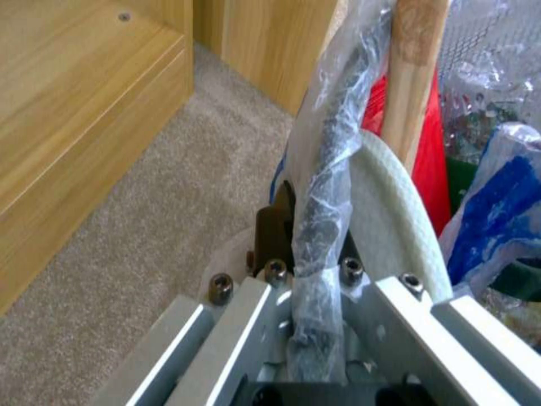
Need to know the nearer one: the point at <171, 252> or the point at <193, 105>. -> point at <171, 252>
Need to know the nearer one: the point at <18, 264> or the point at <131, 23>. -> point at <18, 264>
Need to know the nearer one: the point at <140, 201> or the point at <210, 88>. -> point at <140, 201>
